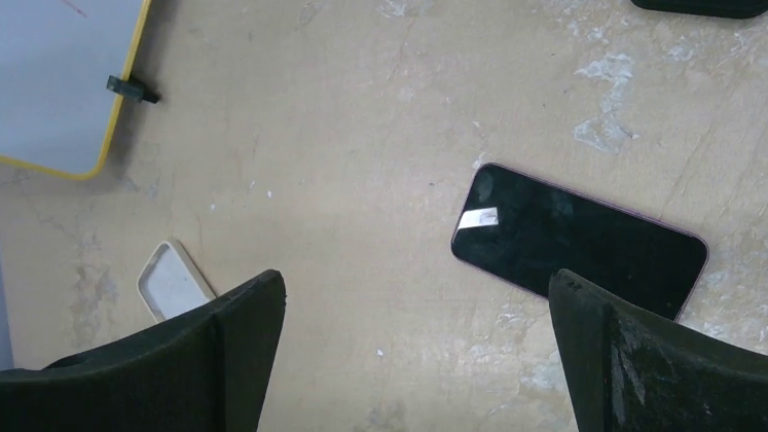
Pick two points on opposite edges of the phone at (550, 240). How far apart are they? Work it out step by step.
True span ≈ 14.5 cm
Opposite edges: (463, 210), (691, 290)
Apparent span = √((691 - 463)² + (290 - 210)²) = 242 px
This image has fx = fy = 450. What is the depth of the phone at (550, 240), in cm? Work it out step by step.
Depth = focal length × true span / apparent span = 450 × 14.5 / 242 = 27.0 cm
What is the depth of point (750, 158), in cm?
24.3
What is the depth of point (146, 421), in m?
0.074
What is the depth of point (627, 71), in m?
0.264
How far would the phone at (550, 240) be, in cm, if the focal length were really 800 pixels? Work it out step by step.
Depth = focal length × true span / apparent span = 800 × 14.5 / 242 = 47.9 cm
